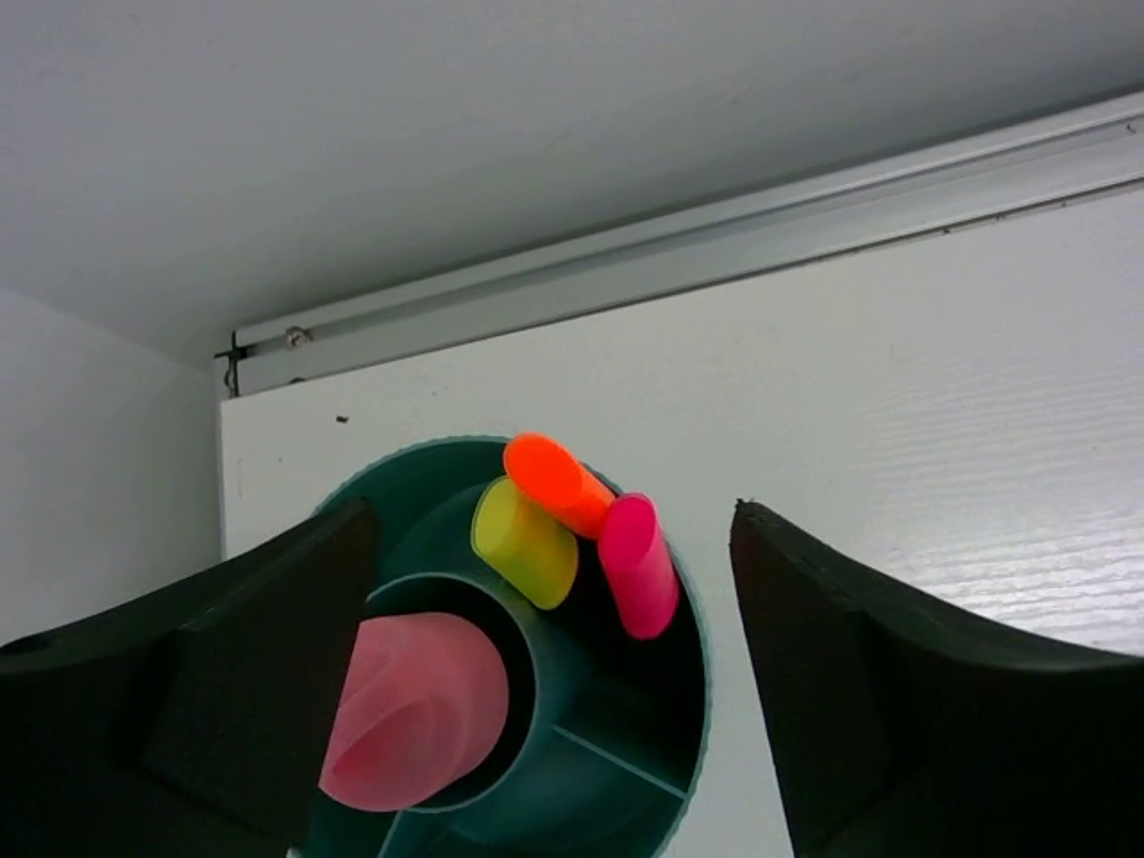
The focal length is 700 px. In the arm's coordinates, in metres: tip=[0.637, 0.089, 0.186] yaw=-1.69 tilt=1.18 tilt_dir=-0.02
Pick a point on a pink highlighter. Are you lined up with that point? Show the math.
Pink highlighter: pixel (633, 546)
Spot straight below the gripper: (592, 543)
Error right in the image ≈ 0.011 m
Error up in the image ≈ -0.001 m
Image right, in the arm's axes = (cos(yaw), sin(yaw)) = (cos(-1.69), sin(-1.69)) = (-0.119, -0.993)
Image up, in the arm's axes = (-sin(yaw), cos(yaw)) = (0.993, -0.119)
Move = error right × image right + error up × image up = 0.011 × (-0.119, -0.993) + (-0.001) × (0.993, -0.119) = (-0.002, -0.011) m
New position = tip + move = (0.637, 0.089) + (-0.002, -0.011) = (0.635, 0.078) m
Distance to move = √((-0.002)² + (-0.011)²) = 0.011 m
Lined up (within 0.02 m)? 0.011 < 0.02, so yes
